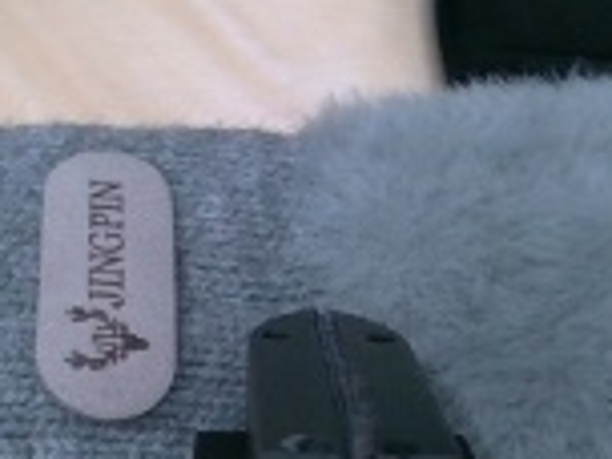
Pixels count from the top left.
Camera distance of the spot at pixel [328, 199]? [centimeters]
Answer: 14.1 centimeters
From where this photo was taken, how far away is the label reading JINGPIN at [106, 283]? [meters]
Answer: 0.121 meters
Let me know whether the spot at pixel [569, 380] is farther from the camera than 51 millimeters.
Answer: Yep
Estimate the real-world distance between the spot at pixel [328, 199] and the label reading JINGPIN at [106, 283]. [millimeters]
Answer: 39 millimeters
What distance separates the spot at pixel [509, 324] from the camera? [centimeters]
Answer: 11.8 centimeters
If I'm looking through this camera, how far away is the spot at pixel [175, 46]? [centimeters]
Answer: 17.6 centimeters
